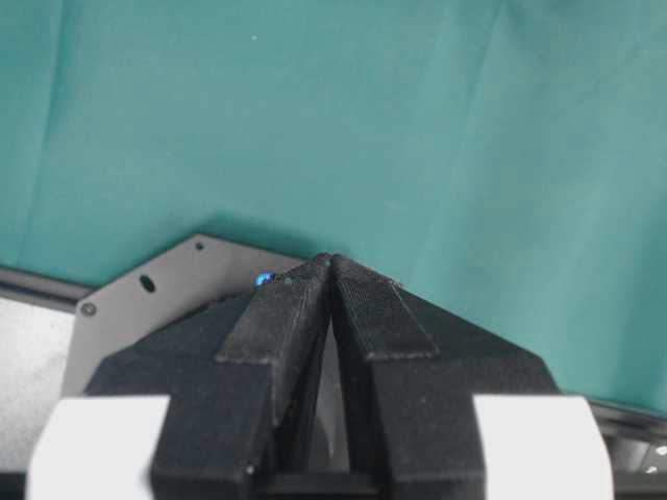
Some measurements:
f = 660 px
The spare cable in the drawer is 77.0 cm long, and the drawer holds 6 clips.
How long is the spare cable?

77.0 cm

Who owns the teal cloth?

Can't tell from the photo.

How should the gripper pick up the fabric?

Pinch a fold gently and lift slowly.

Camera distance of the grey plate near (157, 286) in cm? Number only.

45

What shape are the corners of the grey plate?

The visible corners are angled, as if cut off diagonally.

